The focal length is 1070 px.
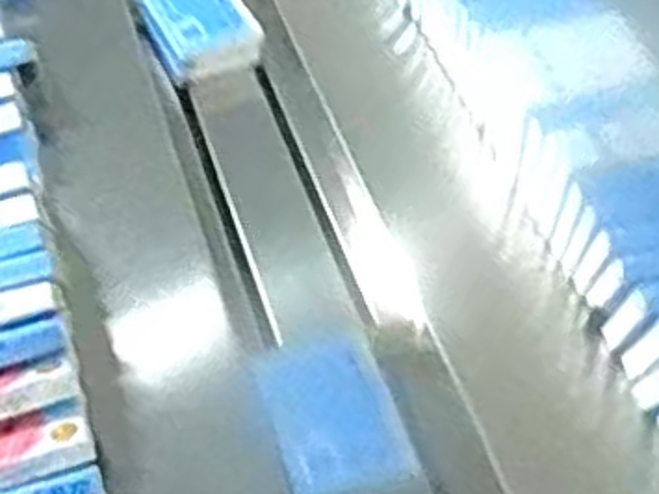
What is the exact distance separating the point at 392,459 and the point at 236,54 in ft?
1.564

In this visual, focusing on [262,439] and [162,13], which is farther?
[162,13]

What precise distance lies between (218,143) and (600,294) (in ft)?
1.448

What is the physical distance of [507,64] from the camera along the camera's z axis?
0.913 m

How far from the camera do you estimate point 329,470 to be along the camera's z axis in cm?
74.1

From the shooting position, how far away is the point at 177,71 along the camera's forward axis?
1035 mm

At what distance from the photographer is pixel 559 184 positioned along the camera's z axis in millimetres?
840

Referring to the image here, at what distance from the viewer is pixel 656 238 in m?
0.753

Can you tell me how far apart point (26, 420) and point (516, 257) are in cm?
43.4

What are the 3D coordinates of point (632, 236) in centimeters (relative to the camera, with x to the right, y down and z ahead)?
(21.0, -0.7, 75.3)

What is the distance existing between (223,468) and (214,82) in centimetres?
43.9

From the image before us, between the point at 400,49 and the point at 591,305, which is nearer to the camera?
the point at 591,305

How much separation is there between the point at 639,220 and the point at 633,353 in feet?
0.309

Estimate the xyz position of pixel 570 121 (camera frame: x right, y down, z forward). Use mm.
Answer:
(184, -96, 828)

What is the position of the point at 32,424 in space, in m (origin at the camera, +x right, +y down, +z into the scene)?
(-0.196, 0.117, 0.704)

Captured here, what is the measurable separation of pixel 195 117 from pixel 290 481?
44.3 cm

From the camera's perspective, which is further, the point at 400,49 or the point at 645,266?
the point at 400,49

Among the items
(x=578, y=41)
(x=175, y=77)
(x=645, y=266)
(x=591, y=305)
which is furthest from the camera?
(x=175, y=77)

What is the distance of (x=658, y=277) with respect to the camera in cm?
73.0

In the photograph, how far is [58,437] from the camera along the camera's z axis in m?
0.695

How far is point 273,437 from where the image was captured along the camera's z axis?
2.509 ft

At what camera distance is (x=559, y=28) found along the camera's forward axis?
0.920 metres

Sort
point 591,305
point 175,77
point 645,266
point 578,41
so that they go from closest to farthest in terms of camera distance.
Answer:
1. point 645,266
2. point 591,305
3. point 578,41
4. point 175,77
